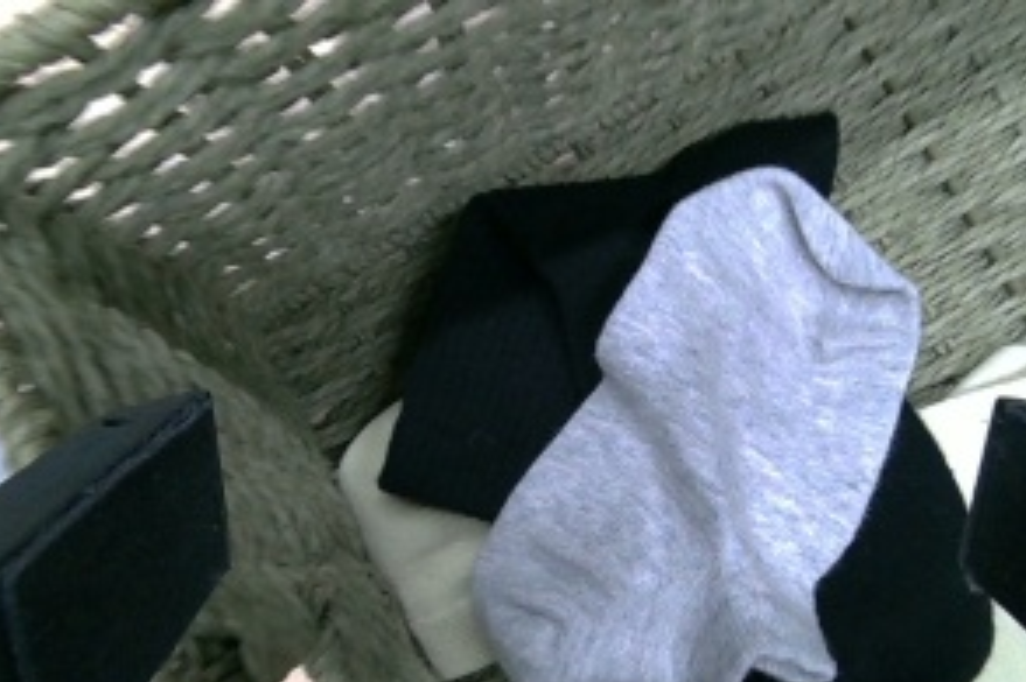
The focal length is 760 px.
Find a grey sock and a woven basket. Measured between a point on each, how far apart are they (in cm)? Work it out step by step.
Grey sock: at (681, 519), depth ≈ 16.2 cm
Woven basket: at (169, 180), depth ≈ 13.6 cm
Gap across the image ≈ 11.6 cm
Depth gap = 16.2 − 13.6 = 2.6 cm
Distance = √(gap across the image² + depth gap²) = √(11.6² + 2.6²) = 11.9 cm
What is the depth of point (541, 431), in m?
0.177
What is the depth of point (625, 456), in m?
0.167
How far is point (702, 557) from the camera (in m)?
0.158
